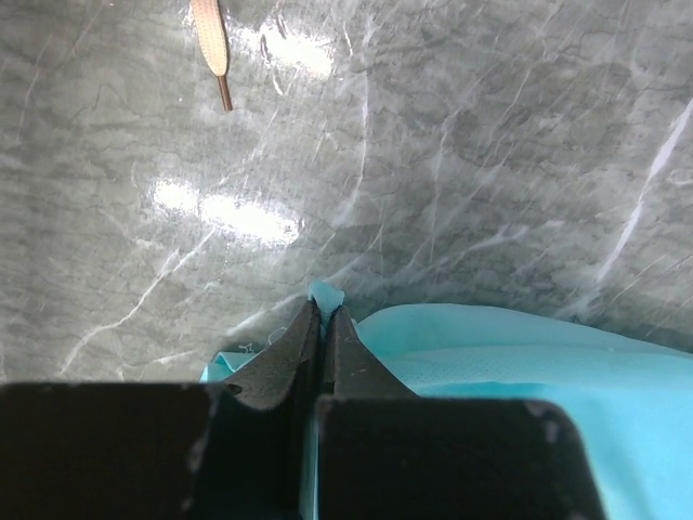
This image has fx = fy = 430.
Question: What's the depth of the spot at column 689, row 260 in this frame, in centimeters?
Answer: It's 19cm away.

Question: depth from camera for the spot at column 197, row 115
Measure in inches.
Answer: That's 7in.

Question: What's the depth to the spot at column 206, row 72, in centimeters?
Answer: 17cm.

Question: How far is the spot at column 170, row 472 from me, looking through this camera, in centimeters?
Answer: Its depth is about 3cm.

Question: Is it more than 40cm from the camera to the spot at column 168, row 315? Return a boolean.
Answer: False

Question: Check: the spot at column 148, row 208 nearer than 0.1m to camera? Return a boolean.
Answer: False

